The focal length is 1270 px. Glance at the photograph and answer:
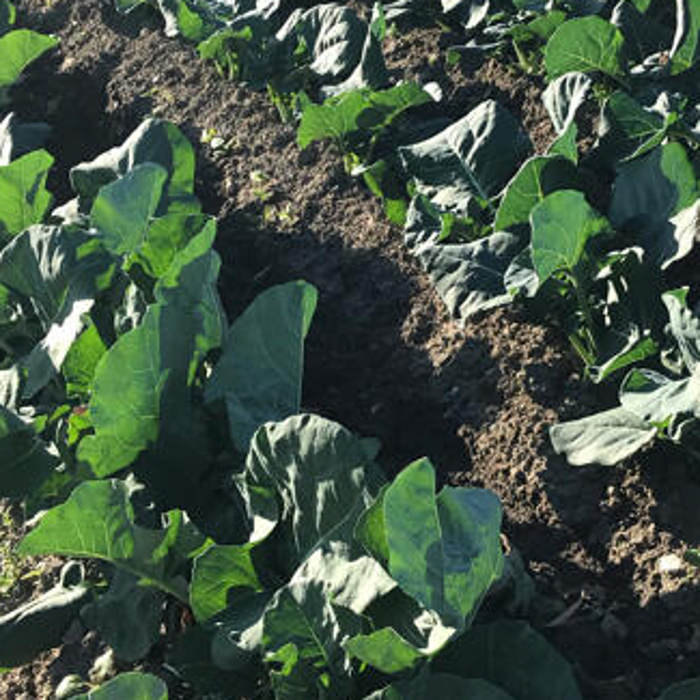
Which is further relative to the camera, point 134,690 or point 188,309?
point 188,309

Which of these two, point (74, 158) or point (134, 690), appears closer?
point (134, 690)

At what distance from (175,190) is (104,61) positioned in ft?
6.18

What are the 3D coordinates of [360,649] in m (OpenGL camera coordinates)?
(0.02, -0.44, -1.86)

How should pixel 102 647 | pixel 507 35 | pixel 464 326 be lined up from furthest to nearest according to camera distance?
pixel 507 35, pixel 464 326, pixel 102 647

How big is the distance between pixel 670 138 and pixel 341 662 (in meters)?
1.66

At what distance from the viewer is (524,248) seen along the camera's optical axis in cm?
286

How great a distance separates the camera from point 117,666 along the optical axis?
2579mm

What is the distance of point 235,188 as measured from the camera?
403 cm

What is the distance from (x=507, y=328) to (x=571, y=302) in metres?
0.30

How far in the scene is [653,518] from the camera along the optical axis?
2.53m

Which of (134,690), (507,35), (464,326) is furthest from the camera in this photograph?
(507,35)

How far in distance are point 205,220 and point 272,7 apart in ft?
5.05

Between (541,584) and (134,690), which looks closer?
(134,690)

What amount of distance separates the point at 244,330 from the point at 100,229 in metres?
0.52

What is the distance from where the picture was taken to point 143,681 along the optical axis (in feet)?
6.19

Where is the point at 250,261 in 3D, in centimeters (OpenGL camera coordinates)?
(-29, 26, -373)

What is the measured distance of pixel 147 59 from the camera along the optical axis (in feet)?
15.7

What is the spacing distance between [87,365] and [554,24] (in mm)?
1722

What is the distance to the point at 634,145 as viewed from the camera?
3151mm

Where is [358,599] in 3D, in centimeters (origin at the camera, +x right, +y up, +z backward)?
(1, -40, -203)

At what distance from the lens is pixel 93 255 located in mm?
2836

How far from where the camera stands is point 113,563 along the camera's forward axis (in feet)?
7.62
